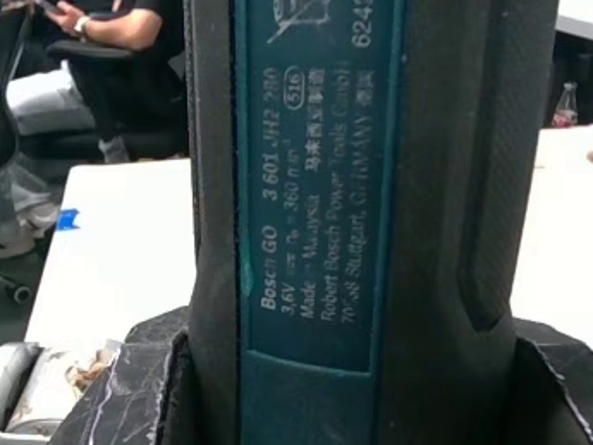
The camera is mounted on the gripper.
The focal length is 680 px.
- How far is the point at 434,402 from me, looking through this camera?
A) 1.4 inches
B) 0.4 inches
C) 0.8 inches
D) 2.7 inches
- D
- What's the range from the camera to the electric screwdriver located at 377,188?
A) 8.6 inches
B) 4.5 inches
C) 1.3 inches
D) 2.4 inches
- D
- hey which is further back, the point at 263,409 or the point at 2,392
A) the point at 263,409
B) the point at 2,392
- B
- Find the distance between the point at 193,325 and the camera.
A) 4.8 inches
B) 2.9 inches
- B
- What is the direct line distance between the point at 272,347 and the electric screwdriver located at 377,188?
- 0.8 inches
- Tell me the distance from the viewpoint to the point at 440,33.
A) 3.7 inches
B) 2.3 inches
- B
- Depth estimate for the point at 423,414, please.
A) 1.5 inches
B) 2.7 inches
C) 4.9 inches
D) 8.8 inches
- B
